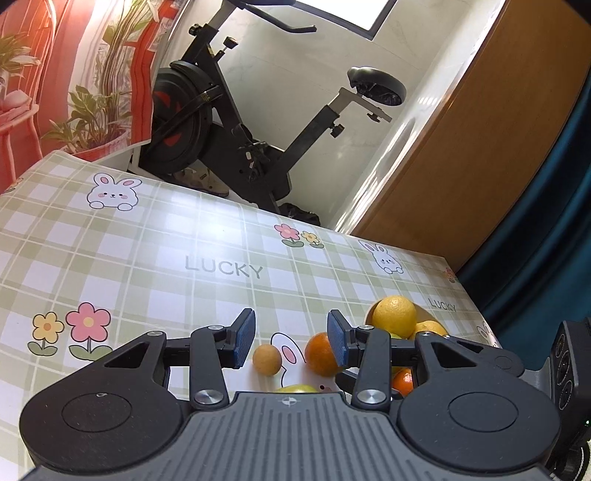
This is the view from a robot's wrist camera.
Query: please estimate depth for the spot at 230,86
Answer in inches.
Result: Roughly 44.0 inches.
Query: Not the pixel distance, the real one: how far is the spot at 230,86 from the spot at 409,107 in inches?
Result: Roughly 31.7 inches.
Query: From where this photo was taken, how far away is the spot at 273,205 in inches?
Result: Roughly 42.4 inches.
